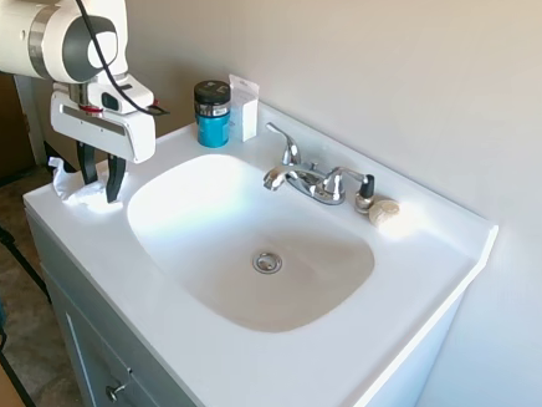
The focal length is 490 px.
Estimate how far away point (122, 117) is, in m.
0.706
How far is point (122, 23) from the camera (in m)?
0.700
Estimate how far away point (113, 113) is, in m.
0.712
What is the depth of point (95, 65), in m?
0.630
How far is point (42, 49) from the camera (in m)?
0.595
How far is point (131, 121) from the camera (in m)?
0.705
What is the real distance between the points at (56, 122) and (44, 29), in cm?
24.7
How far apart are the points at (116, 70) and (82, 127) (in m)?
0.121
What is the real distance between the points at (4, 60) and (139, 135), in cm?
19.9
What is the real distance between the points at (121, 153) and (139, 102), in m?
0.088
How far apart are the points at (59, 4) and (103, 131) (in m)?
0.202
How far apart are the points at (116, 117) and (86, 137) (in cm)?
9.6
